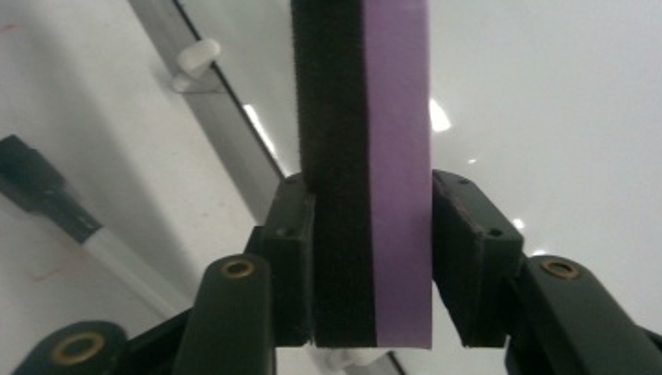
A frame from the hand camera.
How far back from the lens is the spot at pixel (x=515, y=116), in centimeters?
19.4 centimeters
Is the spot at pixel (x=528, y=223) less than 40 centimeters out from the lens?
yep
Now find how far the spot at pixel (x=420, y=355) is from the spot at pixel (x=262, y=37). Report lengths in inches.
7.0 inches
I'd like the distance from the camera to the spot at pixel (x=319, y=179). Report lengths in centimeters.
9.5 centimeters
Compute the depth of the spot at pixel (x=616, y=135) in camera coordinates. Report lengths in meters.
0.189 meters
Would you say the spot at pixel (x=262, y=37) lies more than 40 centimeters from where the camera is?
nope
